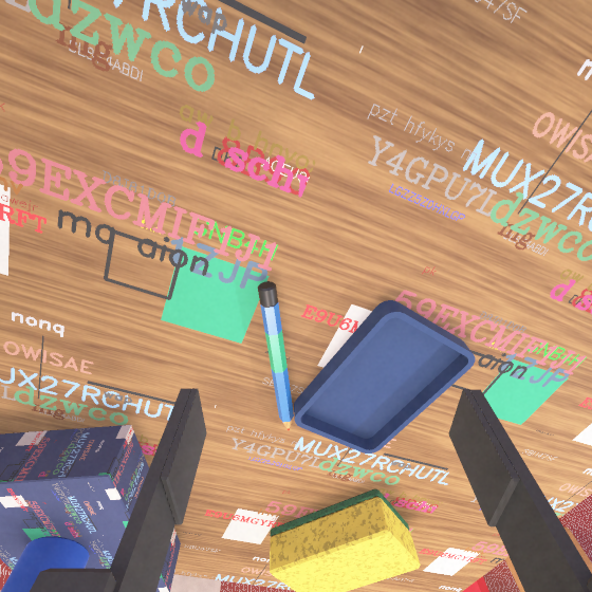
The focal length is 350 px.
Q1. Advance the TCP 20 centimetres along its approach direction: would it remain short of the tray located at (382, 378)? Reply YES or NO.
A1. NO.

Q2. What side-to-side motion aligns the claw with the sponge located at (343, 546)?
A2. I need to move sideways to line up with the sponge located at (343, 546), and the move is 2.6 centimetres to the right.

Q3. Does the tray located at (382, 378) lie on the left-hand or right-hand side of the gripper?
A3. Horizontally, the tray located at (382, 378) is offset from the gripper to the right.

Q4. In the end effector's frame, what displacement reaches the box located at (73, 492)?
A4. Relative to the jaws and in their own frame, the box located at (73, 492) is 15.2 centimetres to the left, 12.6 centimetres down and 4.6 centimetres forward.

Q5. For the fingertips, which is closer: the point at (15, 447) or the pencil located at (276, 350)?
A5. Comparing distances from the fingertips to the point at (15, 447) and to the pencil located at (276, 350), the shorter one belongs to the pencil located at (276, 350).

Q6. Quick one: is the point at (11, 427) leftward of the tool tip? Reply YES or NO.
A6. YES.

